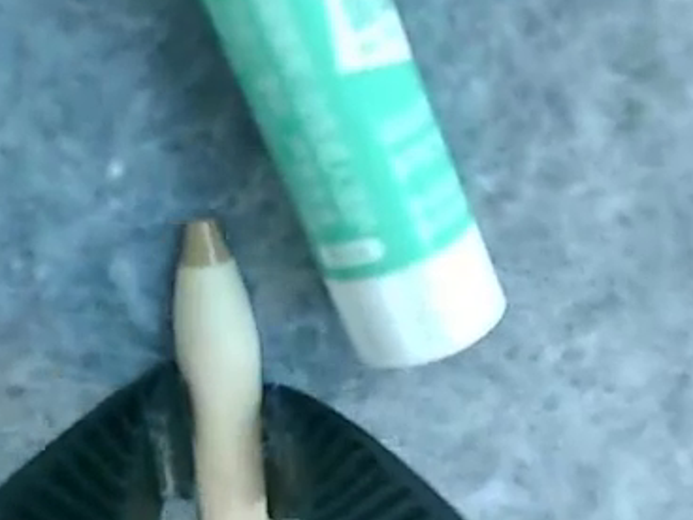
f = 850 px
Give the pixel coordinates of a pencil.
(x=211, y=296)
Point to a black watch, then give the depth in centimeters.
black watch not found
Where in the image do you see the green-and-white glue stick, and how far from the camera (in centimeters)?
(x=304, y=49), 9.0 cm
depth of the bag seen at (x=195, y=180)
bag not visible
